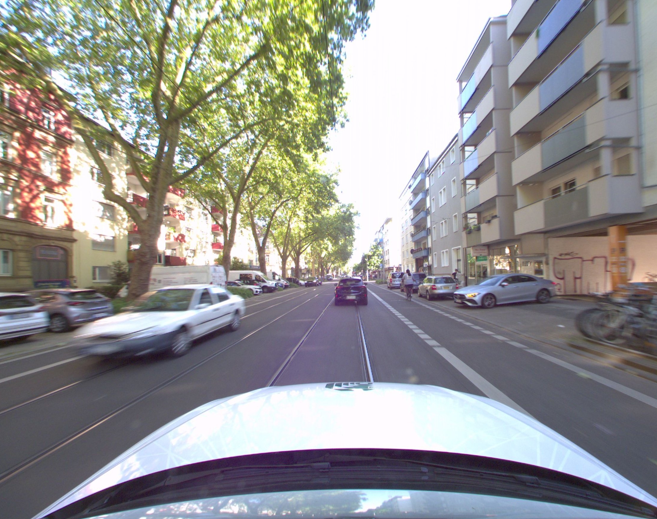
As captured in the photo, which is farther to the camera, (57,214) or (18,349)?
(57,214)

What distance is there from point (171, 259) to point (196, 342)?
31.6 meters

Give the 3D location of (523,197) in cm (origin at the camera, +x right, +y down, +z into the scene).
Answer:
(1093, -336, 1559)

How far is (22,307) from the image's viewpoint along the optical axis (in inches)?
328

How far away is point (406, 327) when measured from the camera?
26.9 feet

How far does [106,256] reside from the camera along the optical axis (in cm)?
2628

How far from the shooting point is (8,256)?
19.5 meters

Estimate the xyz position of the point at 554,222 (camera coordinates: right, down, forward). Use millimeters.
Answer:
(10426, -1647, 12705)

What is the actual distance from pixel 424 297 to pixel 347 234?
99.7 ft

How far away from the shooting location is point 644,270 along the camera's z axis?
14697 millimetres

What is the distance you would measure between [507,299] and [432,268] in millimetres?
25313

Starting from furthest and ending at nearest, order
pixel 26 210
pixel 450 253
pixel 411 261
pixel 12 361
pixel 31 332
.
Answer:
pixel 411 261 > pixel 450 253 > pixel 26 210 > pixel 31 332 > pixel 12 361

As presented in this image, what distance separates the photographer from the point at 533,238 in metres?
16.6

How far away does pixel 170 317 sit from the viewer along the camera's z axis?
5.98 meters

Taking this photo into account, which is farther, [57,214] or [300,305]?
[57,214]

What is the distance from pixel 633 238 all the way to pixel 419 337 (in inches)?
658

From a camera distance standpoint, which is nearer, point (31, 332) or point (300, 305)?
point (31, 332)

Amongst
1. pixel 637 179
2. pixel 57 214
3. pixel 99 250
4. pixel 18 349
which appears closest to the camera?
pixel 18 349

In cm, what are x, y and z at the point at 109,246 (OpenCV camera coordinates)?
(-1920, -101, 2688)

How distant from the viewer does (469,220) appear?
2569 centimetres

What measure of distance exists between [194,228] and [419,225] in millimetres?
34039

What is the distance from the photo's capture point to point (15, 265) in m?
19.3

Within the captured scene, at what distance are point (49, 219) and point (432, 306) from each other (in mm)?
26674
